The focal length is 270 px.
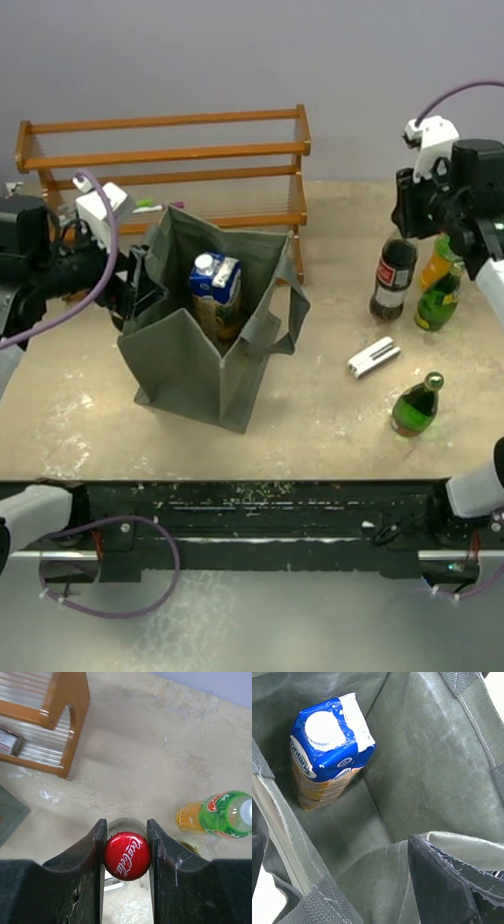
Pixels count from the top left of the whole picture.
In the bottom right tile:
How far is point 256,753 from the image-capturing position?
16.1cm

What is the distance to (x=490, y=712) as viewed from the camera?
21.8 centimetres

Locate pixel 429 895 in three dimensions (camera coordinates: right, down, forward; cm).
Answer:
(2.1, 4.1, 11.5)

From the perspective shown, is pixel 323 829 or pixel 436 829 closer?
pixel 436 829

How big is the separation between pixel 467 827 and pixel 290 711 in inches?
8.14

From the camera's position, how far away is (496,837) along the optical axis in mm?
246

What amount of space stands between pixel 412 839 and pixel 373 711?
0.252 metres

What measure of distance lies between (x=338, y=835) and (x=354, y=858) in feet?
0.155

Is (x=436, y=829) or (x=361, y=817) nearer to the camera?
(x=436, y=829)

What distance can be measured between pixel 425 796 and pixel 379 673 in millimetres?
151

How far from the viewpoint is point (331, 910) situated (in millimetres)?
150

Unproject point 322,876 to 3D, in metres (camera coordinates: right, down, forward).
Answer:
(-0.035, 0.049, 0.164)

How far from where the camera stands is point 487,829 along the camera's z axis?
0.830 feet

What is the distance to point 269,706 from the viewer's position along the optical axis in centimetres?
22.2

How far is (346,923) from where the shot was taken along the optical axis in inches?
5.98

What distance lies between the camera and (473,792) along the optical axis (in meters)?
0.258

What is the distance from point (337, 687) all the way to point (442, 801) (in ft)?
0.537

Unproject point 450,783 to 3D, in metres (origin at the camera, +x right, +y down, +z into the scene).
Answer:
(0.074, -0.015, 0.286)

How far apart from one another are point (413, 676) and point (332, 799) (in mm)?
206

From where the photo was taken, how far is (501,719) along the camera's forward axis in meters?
0.212

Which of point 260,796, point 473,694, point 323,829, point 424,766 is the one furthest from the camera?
point 323,829

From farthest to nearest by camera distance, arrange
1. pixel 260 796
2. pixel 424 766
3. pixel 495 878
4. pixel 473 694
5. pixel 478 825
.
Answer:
pixel 424 766 > pixel 478 825 > pixel 473 694 > pixel 260 796 > pixel 495 878

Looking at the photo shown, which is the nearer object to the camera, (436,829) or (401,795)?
(436,829)
